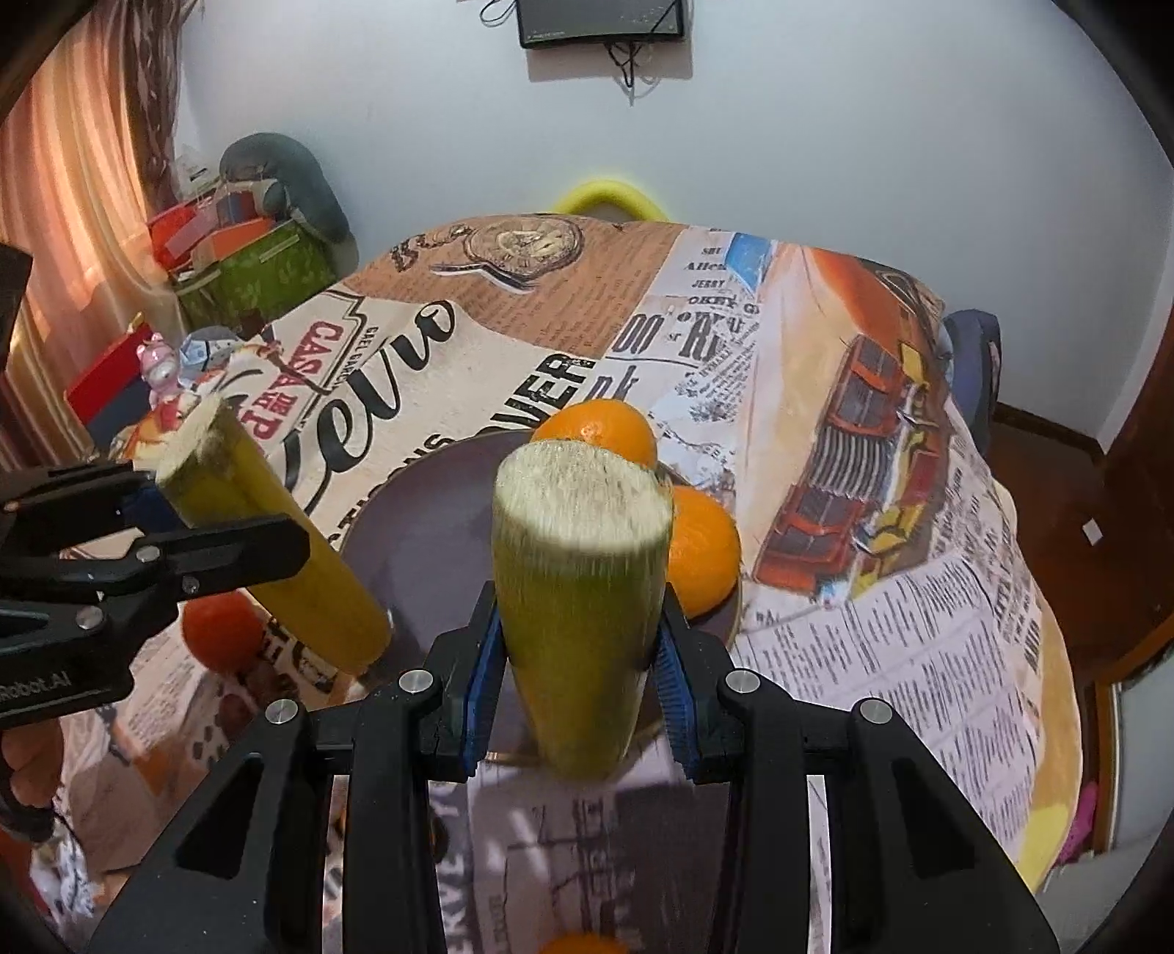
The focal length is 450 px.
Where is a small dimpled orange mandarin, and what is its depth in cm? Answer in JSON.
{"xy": [613, 425], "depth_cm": 21.2}
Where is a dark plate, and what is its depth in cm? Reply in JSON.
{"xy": [417, 544], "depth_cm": 22.6}
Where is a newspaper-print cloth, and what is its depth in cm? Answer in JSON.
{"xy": [784, 376], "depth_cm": 29.3}
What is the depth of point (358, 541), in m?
0.21
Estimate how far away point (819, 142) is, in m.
0.74
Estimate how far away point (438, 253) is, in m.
0.43
